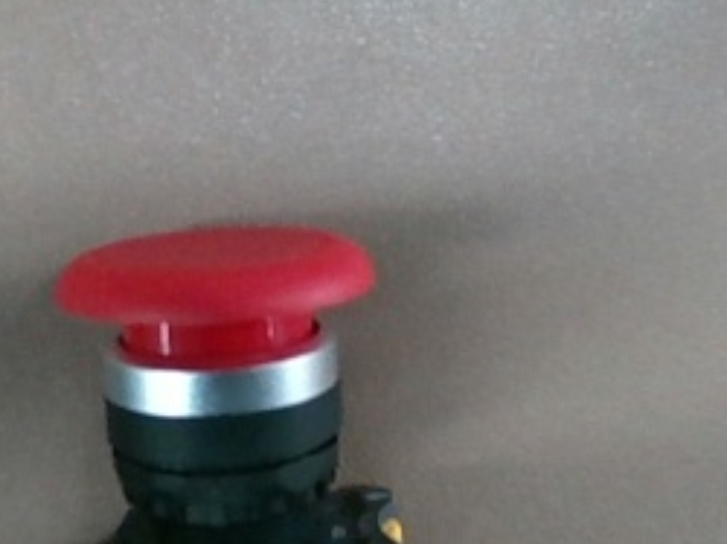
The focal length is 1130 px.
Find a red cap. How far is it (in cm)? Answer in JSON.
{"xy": [202, 301], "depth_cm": 13.0}
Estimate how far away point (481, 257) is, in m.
0.159
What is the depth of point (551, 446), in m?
0.161
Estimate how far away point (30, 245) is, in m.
0.157
